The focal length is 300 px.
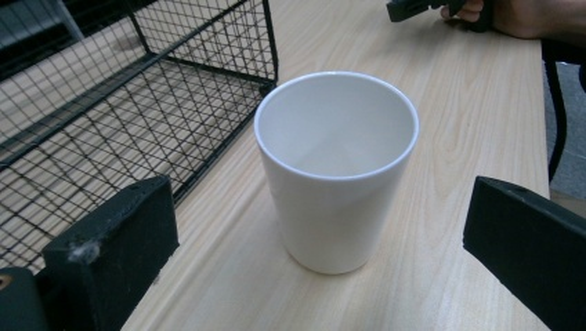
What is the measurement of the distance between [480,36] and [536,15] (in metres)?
0.056

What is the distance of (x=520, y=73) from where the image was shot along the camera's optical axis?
0.316 meters

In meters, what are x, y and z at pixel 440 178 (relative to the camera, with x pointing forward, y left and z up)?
(0.231, -0.114, -0.010)

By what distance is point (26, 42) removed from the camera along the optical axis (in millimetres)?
1671

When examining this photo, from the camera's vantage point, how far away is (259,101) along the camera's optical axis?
31.1cm

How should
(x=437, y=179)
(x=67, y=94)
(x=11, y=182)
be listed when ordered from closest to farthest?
(x=437, y=179) → (x=11, y=182) → (x=67, y=94)

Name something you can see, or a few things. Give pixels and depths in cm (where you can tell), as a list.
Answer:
- cup (337,168): 20.0 cm
- basket (104,104)

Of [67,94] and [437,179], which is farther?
[67,94]

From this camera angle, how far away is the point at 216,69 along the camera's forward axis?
35.9 centimetres

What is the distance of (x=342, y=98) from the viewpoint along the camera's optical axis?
0.165 metres

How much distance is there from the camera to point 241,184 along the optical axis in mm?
243

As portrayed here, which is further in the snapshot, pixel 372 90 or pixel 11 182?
pixel 11 182

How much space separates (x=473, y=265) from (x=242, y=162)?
0.184 m

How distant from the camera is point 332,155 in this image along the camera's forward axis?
19.3 cm

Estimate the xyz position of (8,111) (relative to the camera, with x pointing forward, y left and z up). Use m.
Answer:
(0.342, 0.326, 0.063)

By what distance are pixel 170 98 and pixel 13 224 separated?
17.6cm

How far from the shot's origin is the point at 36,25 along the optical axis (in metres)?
1.644

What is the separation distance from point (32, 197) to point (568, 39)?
568mm
